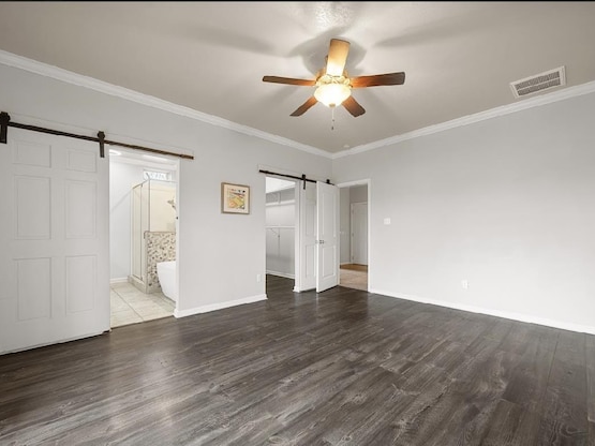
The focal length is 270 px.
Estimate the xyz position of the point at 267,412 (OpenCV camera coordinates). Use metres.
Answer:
(-0.18, 1.17, 1.68)

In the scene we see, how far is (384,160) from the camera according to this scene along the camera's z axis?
4.64 m

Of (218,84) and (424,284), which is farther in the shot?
(424,284)

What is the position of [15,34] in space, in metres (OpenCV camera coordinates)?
(-2.20, -1.48, 2.28)

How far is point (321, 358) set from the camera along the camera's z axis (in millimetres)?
2354

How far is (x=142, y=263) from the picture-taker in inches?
198

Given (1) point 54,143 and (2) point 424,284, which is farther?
(2) point 424,284

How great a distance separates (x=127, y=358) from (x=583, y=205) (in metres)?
4.79

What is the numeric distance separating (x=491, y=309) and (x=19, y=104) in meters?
5.59

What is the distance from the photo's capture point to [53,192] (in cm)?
276

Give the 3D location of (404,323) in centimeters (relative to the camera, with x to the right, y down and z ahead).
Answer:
(131, 121, 318)

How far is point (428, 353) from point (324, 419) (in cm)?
131

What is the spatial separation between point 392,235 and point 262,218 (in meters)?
2.20

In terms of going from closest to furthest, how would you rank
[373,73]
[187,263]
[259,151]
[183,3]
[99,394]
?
[183,3] < [99,394] < [373,73] < [187,263] < [259,151]

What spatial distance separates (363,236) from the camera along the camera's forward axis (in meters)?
8.33

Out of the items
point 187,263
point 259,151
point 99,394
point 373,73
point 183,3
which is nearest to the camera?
point 183,3

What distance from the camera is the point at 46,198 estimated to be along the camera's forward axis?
2.73 meters

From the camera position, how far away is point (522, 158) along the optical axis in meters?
3.15

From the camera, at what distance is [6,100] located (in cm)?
261

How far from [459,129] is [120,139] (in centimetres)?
433

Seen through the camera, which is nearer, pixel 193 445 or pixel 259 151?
pixel 193 445

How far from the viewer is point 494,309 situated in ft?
11.0

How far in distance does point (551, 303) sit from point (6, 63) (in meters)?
5.99
